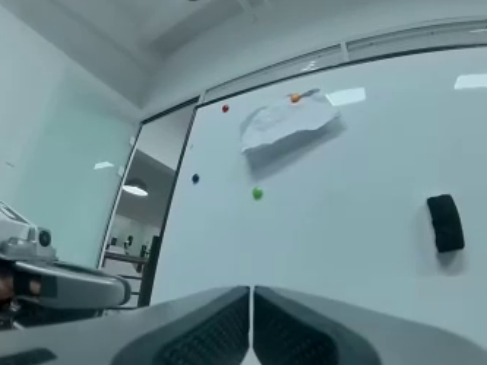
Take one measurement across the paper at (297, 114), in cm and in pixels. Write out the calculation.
Actual span: about 27.5 cm
Opposite edges: (241, 133), (329, 105)
Span in the image = sqrt((329 - 241)^2 + (133 - 105)^2) = 92 px
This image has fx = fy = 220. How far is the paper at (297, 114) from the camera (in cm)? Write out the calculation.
Depth = focal length * actual span / span in the image = 220 * 27.5 / 92 = 65.8 cm
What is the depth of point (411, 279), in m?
0.347
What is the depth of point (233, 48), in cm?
169.6
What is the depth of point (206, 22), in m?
1.853
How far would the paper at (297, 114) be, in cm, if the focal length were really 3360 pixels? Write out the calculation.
Depth = focal length * actual span / span in the image = 3360 * 27.5 / 92 = 1004.3 cm
